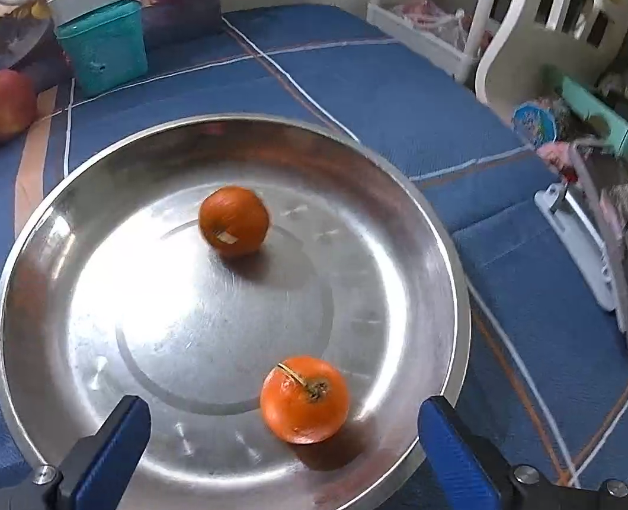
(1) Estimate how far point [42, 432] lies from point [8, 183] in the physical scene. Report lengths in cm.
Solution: Just about 21.0 centimeters.
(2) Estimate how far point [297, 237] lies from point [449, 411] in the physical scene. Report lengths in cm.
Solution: Just about 13.6 centimeters.
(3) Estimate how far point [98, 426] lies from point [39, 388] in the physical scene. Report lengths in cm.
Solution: Just about 3.4 centimeters.
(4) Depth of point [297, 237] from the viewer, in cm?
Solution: It's about 20.7 centimeters away.
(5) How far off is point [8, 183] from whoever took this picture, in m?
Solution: Somewhere near 0.208 meters.
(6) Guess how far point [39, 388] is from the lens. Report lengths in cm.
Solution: Approximately 12.4 centimeters.
